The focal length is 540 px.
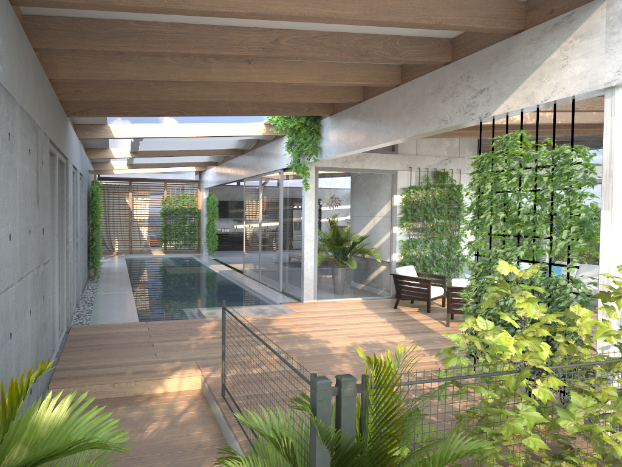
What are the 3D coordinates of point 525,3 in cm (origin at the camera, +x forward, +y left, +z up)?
(485, -193, 206)

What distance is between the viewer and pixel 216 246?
21278 millimetres

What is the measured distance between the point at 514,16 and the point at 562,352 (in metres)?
3.06

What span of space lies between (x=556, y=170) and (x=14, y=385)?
4277 mm

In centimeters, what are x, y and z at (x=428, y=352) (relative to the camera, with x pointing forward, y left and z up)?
(682, -149, -150)

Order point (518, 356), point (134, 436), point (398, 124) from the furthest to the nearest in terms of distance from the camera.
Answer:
point (398, 124) → point (134, 436) → point (518, 356)

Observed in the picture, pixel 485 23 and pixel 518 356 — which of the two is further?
pixel 485 23

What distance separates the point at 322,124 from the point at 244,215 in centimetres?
630

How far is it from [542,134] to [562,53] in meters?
7.90

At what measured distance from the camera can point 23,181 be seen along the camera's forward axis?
3.93 meters

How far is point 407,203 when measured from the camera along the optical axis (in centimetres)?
1109

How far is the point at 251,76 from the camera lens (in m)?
6.30

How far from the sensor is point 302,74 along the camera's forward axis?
21.4 feet

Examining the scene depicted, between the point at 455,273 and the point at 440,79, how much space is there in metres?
6.24

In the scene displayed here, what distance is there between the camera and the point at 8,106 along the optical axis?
337cm

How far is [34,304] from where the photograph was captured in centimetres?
447

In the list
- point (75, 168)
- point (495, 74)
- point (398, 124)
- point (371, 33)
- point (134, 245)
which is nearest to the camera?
point (495, 74)

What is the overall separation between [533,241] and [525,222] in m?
0.20

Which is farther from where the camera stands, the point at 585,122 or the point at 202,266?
the point at 202,266

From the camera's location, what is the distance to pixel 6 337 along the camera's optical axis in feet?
10.8

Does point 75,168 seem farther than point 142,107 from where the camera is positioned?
Yes

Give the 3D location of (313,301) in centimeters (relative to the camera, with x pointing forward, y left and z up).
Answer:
(1058, -4, -134)

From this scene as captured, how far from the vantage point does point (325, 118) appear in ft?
30.8
